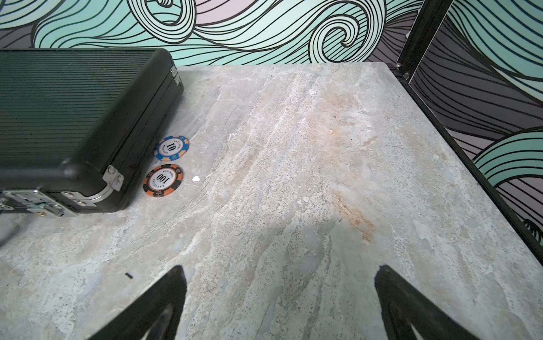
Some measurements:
Operator: How far must the arm move sideways so the gripper is aligned with the poker chip near (165, 177)? Roughly is fine. Reply in plain English.
Robot: It's 12 centimeters to the left.
Operator: For pointing straight at the black briefcase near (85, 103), is the needed shift up or down in the camera frame? Reply in plain English.
Robot: Needs to go up.
Operator: Horizontal alignment with the black briefcase requires moving which way, left or right? Reply in plain English.
Robot: The black briefcase? left.
